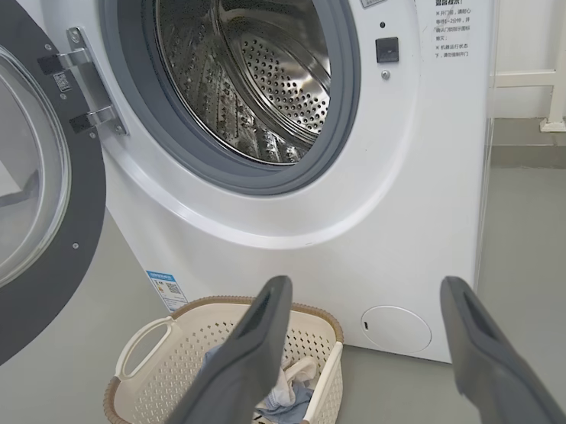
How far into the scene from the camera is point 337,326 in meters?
0.468

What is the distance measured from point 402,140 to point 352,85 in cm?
7.4

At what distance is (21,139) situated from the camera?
0.482 meters

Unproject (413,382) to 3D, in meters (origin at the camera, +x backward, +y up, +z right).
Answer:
(-0.516, -0.248, 0.187)

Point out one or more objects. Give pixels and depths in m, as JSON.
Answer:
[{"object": "small blue label", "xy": [166, 288], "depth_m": 0.725}, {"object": "metal hinge", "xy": [84, 82], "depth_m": 0.517}]

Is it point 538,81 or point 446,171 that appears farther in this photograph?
point 538,81

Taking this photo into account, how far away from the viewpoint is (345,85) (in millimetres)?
374

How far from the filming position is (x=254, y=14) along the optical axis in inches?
27.03

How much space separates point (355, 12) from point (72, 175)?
39.3 cm

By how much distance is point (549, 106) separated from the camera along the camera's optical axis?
0.933m

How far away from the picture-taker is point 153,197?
584 millimetres

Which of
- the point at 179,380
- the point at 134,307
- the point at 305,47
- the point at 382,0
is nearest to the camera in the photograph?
the point at 382,0

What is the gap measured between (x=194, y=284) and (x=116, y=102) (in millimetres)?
306

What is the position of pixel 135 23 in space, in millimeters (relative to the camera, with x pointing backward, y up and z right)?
(-492, 226, -174)

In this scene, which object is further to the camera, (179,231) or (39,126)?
(179,231)

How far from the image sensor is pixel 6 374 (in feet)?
2.508

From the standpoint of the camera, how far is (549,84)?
0.894m

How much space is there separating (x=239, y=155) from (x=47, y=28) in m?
0.266
